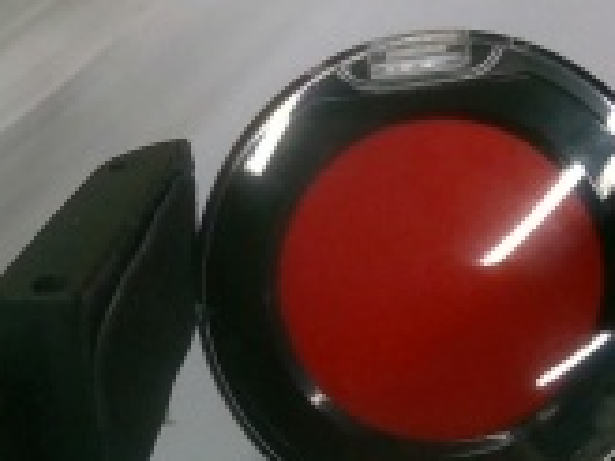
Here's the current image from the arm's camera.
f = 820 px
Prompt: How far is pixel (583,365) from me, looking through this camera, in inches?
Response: 3.4 inches.

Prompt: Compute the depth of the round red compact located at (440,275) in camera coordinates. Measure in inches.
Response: 3.3 inches.

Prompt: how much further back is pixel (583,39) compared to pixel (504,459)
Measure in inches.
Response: 5.3 inches.

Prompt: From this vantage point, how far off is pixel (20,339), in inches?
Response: 2.7 inches.

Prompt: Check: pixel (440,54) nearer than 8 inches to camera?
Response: Yes.

